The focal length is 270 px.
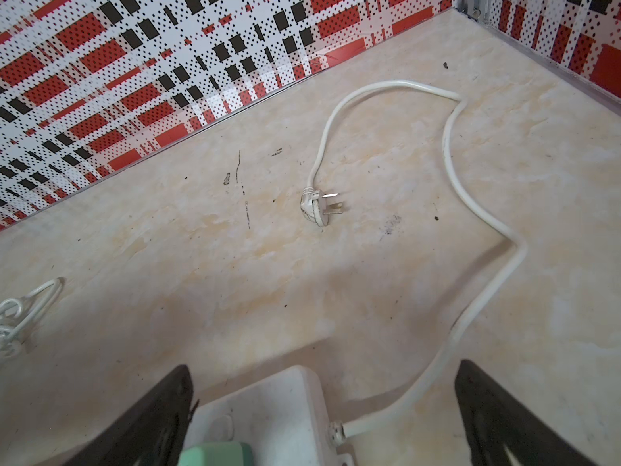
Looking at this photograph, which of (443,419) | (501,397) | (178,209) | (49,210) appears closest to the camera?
(501,397)

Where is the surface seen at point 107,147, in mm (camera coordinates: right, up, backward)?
(-397, 157, -533)

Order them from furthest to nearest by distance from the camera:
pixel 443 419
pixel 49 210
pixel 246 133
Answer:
pixel 49 210 → pixel 246 133 → pixel 443 419

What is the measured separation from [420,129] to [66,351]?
17.81 inches

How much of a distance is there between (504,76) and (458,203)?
16.9cm

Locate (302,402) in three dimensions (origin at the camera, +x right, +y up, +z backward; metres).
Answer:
(-0.004, -0.096, -0.164)

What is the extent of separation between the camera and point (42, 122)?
47.8 cm

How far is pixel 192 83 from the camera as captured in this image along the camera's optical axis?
18.85 inches

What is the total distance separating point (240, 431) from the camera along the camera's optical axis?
0.168 meters

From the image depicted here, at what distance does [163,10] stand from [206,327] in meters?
0.433

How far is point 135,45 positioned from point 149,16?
0.160 ft

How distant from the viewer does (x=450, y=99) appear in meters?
0.294

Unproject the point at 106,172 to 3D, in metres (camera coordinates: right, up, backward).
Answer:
(-0.426, 0.118, -0.569)

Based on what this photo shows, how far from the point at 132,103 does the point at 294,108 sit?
310 mm

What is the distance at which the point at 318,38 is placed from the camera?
45.0cm

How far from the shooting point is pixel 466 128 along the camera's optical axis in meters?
0.264

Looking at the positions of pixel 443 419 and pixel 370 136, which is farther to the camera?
pixel 370 136

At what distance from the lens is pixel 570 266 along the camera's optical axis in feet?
0.567

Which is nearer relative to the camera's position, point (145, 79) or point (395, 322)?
point (395, 322)

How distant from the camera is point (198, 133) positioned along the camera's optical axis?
1.541ft

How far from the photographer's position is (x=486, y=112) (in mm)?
265

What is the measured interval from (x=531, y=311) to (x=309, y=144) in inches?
10.77

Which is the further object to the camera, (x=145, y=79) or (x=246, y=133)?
(x=145, y=79)
